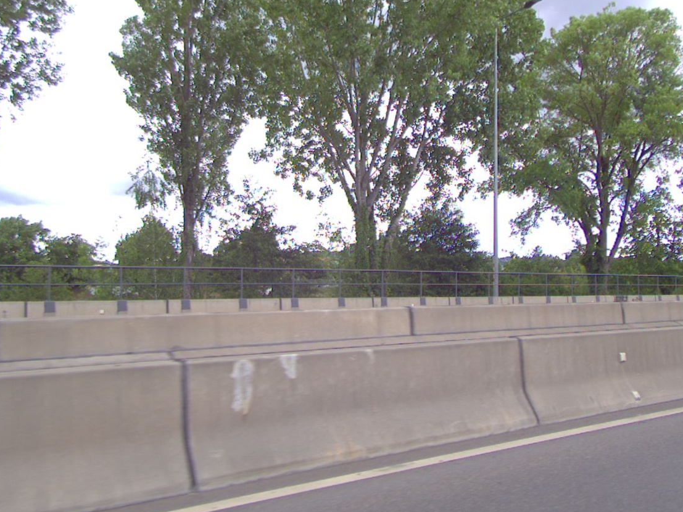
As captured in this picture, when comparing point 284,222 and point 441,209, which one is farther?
point 441,209

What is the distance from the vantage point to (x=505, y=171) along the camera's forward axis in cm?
3984

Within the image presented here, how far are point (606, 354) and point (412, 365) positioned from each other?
2.94 meters

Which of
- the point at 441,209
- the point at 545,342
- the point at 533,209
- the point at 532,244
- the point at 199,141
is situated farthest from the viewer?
the point at 532,244

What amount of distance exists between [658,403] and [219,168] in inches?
644

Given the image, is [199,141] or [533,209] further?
[533,209]

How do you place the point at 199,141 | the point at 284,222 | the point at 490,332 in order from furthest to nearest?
the point at 284,222
the point at 199,141
the point at 490,332

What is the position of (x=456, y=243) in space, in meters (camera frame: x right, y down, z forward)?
(6.58, -0.66, 35.40)

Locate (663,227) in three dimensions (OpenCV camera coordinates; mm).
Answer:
(22983, -1961, 44955)

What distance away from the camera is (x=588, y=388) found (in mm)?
6626

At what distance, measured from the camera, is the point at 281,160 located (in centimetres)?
2643

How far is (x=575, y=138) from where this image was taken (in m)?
36.6

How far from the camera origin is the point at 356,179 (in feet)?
84.5

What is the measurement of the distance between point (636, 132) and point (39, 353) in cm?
3391

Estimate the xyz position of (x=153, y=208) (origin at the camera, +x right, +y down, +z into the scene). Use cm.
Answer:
(-779, -187, 2479)

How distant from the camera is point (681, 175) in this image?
5092cm

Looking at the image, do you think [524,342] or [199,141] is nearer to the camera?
[524,342]

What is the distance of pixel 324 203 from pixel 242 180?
624 cm

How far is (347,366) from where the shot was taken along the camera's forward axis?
4.88 metres

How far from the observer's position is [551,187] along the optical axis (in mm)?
33954

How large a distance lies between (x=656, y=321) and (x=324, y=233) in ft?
83.3

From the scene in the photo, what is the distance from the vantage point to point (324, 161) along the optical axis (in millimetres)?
27821

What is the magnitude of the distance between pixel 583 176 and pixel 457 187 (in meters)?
14.1
